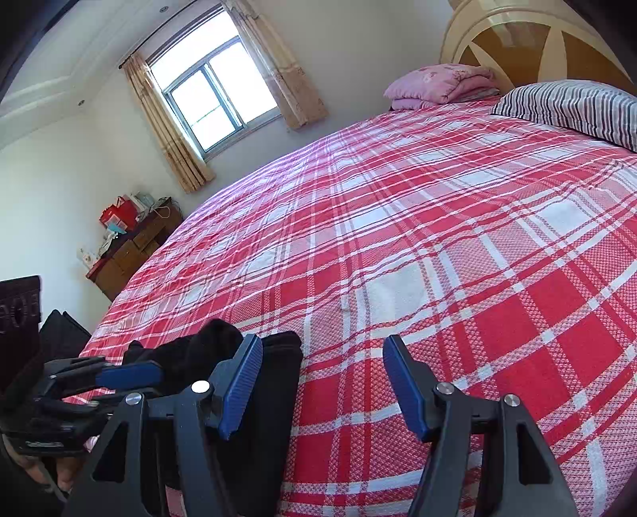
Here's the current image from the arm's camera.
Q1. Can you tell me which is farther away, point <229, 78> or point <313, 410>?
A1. point <229, 78>

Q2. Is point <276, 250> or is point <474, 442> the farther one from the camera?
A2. point <276, 250>

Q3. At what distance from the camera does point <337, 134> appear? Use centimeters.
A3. approximately 114.9 centimeters

